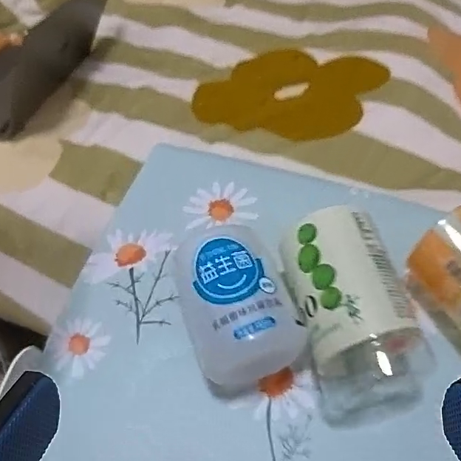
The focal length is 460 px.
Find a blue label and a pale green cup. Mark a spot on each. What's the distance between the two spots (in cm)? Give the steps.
Blue label: pixel (227, 269), depth ≈ 23.9 cm
Pale green cup: pixel (349, 312), depth ≈ 22.8 cm
Offset across the image ≈ 6.6 cm
Depth offset = 23.9 - 22.8 = 1.1 cm
Straight-line distance = √(offset across the image² + depth offset²) = √(6.6² + 1.1²) = 6.7 cm
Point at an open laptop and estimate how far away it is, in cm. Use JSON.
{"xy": [27, 75], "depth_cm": 58.0}
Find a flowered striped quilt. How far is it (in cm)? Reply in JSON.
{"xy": [331, 38], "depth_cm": 76.2}
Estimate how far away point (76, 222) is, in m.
0.593
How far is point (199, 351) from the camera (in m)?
0.237
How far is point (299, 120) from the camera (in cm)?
64.1
